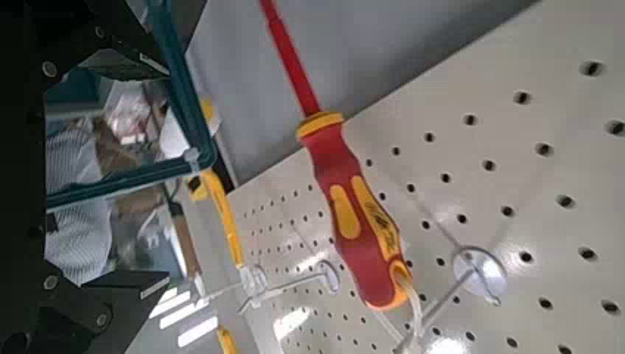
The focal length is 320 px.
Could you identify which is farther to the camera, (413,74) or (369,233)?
(413,74)

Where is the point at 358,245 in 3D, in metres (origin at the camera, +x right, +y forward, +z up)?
(0.020, 0.146, -0.030)

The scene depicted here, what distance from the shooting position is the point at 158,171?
190 millimetres

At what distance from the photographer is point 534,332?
0.638 ft

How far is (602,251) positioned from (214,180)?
0.278 m

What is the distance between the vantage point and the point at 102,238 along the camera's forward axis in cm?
102.6

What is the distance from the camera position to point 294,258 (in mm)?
395

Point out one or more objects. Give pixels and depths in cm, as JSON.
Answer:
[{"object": "screwdriver", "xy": [347, 192], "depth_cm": 15.1}]

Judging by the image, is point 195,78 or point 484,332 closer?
point 484,332

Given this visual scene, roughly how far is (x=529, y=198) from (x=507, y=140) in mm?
34

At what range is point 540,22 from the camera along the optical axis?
5.99 inches

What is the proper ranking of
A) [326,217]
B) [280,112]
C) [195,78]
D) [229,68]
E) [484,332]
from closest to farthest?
[484,332] → [326,217] → [280,112] → [229,68] → [195,78]

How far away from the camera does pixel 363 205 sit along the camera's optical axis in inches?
5.90

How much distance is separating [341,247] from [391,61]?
16.6 centimetres

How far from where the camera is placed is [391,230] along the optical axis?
0.495 ft

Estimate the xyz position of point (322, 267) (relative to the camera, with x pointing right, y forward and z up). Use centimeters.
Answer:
(0.8, 34.9, -9.5)

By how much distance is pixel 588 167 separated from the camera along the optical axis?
0.503 feet

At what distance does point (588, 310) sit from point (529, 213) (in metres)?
0.058
